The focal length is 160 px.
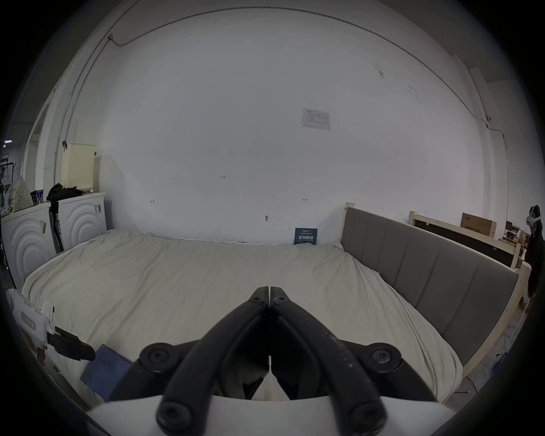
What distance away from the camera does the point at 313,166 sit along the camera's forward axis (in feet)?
3.717

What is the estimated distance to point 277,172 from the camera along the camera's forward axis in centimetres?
112.9

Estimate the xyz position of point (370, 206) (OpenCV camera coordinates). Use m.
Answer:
(0.828, -0.102, 1.212)

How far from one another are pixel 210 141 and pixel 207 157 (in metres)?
0.121

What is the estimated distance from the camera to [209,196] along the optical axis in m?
1.134

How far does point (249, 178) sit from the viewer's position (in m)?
1.128

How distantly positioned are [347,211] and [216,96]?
4.430 feet

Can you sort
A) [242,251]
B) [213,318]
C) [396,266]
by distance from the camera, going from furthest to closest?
[242,251] > [396,266] > [213,318]

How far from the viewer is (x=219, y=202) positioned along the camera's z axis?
1148 millimetres

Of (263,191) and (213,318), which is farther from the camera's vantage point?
(263,191)

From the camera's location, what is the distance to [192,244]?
0.996 m

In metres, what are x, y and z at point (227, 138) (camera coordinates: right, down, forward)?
(-0.329, -0.589, 1.059)

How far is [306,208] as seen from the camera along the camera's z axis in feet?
3.905

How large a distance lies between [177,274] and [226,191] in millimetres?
694

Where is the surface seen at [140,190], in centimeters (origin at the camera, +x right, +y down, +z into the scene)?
(-115.1, -24.6, 108.5)

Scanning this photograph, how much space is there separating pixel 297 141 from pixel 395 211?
109.9 cm

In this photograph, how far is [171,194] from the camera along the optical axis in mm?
1110

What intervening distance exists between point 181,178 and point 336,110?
134.2 centimetres

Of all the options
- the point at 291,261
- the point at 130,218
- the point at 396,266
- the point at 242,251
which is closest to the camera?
the point at 396,266

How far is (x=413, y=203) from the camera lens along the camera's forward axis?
1.224m

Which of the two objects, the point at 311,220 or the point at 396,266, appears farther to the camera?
the point at 311,220

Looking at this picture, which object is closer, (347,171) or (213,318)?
(213,318)

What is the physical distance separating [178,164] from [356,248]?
4.574 feet
